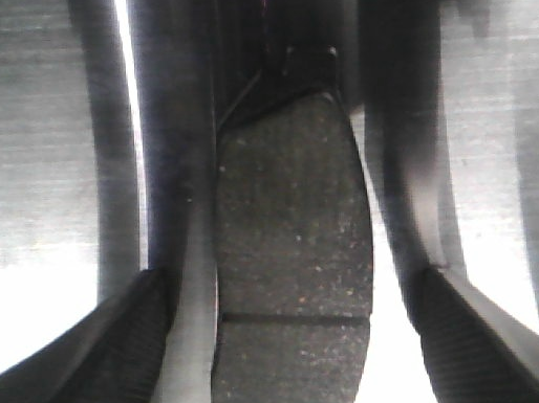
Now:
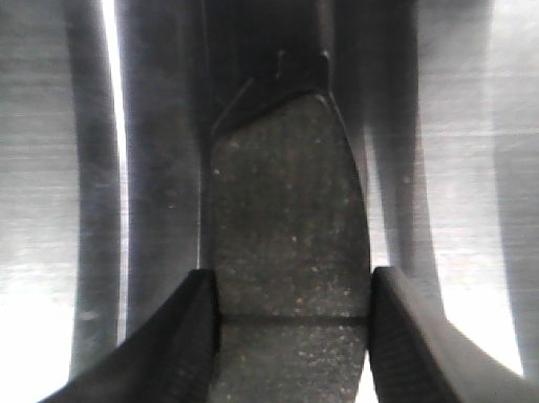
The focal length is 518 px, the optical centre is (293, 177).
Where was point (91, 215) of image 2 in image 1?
[108, 202]
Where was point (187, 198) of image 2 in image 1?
[206, 185]
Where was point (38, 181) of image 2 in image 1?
[52, 167]
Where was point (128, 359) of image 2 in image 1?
on the gripper
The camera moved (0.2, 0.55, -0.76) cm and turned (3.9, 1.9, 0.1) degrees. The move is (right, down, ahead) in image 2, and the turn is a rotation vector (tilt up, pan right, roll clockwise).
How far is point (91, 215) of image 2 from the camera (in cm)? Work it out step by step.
In image 1: (108, 202)
Lens distortion: small
Without the rotation = (108, 202) rotated by (-3.9, -1.9, -0.1) degrees = (87, 238)
Parallax in y = 238 − 215 = 23 px
Pixels from centre = 238 − 177 = 61 px
Depth = (focal length × move down − pixels from centre × move ahead) / parallax = (518 × 0.55 − 61 × (-0.76)) / 23 = (284.9 − (-46.36)) / 23 = 331.26 / 23 = 14.4 cm
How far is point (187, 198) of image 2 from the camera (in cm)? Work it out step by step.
In image 1: (206, 185)
Lens distortion: small
Without the rotation = (206, 185) rotated by (-3.9, -1.9, -0.1) degrees = (188, 221)
Parallax in y = 221 − 198 = 23 px
Pixels from centre = 221 − 177 = 44 px
Depth = (focal length × move down − pixels from centre × move ahead) / parallax = (518 × 0.55 − 44 × (-0.76)) / 23 = (284.9 − (-33.44)) / 23 = 318.34 / 23 = 13.8 cm
